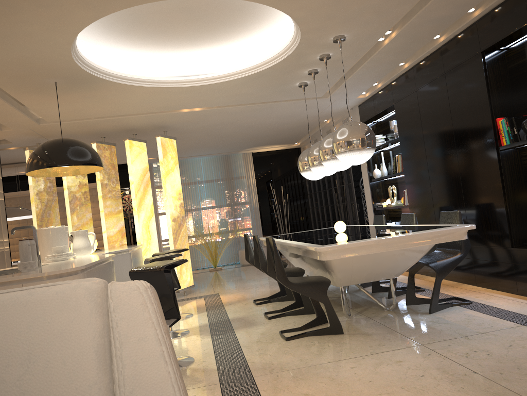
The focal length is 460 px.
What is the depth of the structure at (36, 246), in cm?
326.2
